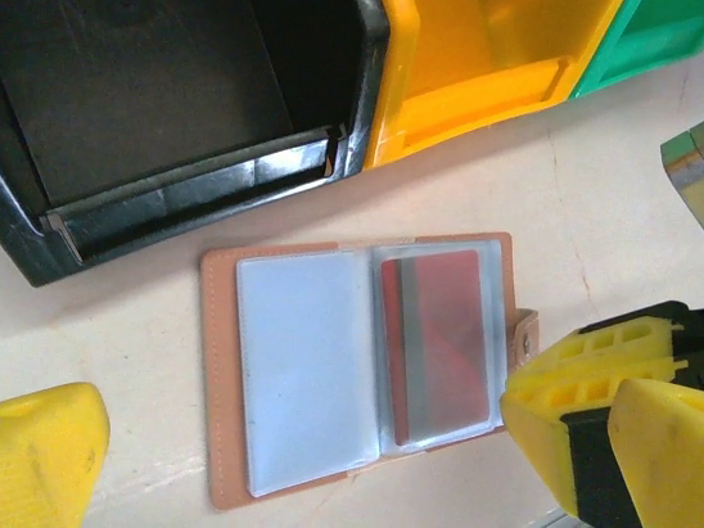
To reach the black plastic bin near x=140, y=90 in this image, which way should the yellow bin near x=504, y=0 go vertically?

Down

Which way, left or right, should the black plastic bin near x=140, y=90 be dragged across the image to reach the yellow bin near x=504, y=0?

Right

